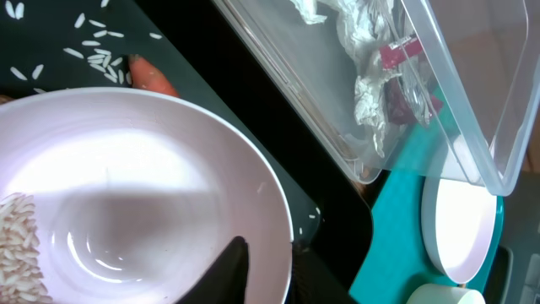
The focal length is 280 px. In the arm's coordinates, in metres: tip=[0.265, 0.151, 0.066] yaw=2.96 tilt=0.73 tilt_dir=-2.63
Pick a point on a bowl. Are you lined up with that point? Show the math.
Bowl: at (158, 192)
Where the gripper would land if it went straight down: (192, 208)
Gap right in the image ~ -0.021 m
Gap up in the image ~ 0.011 m
Image right, in the arm's axes = (cos(yaw), sin(yaw)) = (cos(2.96), sin(2.96)) = (-0.984, 0.181)
Image up, in the arm's axes = (-sin(yaw), cos(yaw)) = (-0.181, -0.984)
Move = gap right * image right + gap up * image up = -0.021 * (-0.984, 0.181) + 0.011 * (-0.181, -0.984) = (0.019, -0.015) m
Target = tip + move = (0.265, 0.151) + (0.019, -0.015) = (0.284, 0.136) m
Length of the move = sqrt(0.019**2 + (-0.015)**2) = 0.024 m
Lined up (within 0.02 m)? 0.024 >= 0.02, so no
